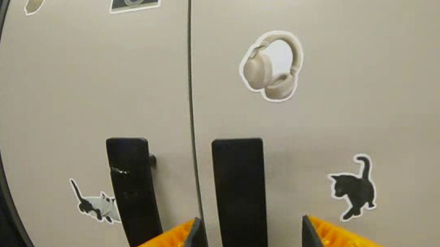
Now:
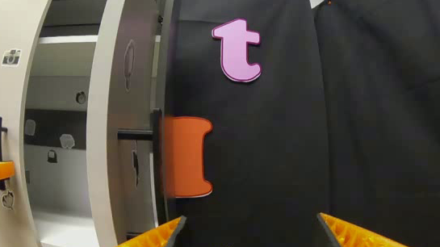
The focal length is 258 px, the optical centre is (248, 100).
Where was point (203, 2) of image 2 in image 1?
out of view
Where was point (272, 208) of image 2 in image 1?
hidden
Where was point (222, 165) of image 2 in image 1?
hidden
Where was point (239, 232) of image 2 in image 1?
hidden
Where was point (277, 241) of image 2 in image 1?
hidden
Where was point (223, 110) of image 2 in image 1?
hidden
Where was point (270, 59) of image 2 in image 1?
hidden
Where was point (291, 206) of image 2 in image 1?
out of view
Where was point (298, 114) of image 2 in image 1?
out of view
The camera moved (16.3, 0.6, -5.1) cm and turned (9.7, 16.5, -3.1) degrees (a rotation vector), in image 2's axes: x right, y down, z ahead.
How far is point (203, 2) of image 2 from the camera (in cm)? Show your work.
In image 1: out of view, so can't triangulate
Estimated depth ~ 71.6 cm
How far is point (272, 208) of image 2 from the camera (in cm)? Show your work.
In image 1: hidden, so can't triangulate
Estimated depth ~ 65.7 cm
